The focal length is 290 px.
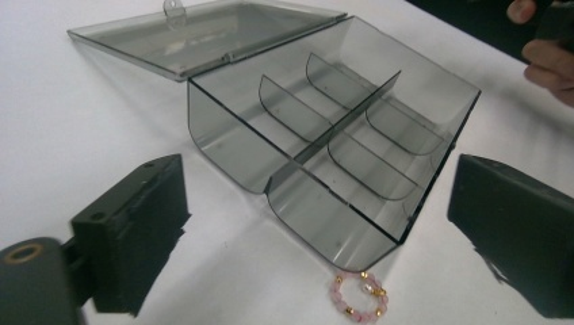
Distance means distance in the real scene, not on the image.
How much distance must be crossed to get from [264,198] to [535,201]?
120 millimetres

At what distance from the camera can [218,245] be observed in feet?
0.460

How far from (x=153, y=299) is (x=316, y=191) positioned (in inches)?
3.13

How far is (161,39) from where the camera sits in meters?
0.235

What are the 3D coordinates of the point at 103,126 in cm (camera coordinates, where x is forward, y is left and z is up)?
(16.6, 10.5, 2.1)

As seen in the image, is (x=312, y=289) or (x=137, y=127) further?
(x=137, y=127)

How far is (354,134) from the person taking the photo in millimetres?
221

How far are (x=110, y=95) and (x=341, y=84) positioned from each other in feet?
0.533

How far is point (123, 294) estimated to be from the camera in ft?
0.204

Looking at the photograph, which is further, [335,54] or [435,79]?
[335,54]

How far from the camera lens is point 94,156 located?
153mm

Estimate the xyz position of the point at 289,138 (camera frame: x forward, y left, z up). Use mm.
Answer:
(199, -1, 16)

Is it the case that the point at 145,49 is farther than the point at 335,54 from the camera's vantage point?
No

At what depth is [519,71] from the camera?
1.373 ft

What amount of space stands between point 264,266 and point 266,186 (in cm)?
3.9

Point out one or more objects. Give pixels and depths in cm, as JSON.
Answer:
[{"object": "open box", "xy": [339, 148], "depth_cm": 20.4}]

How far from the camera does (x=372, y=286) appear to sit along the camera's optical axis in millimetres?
148

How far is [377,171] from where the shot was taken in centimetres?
20.1
